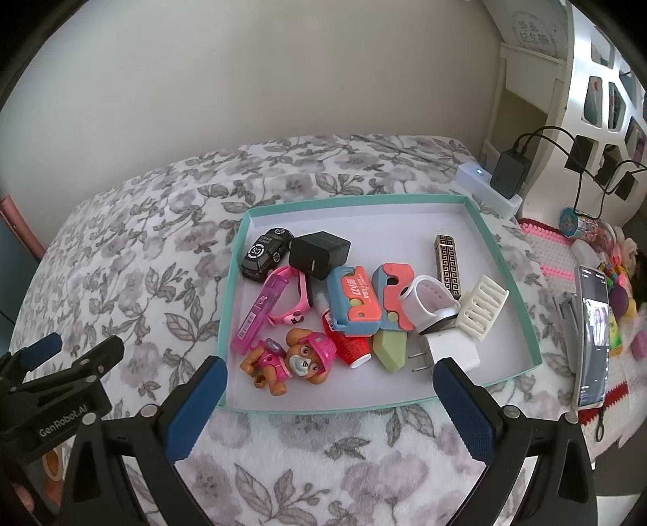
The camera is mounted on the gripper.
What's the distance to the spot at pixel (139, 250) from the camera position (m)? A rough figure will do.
0.32
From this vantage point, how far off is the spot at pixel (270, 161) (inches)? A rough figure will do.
16
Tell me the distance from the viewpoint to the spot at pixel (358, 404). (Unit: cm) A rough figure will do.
19
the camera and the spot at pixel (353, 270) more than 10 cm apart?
Yep.
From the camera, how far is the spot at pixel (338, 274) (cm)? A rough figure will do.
22
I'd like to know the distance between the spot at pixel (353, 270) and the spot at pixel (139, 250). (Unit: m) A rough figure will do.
0.35
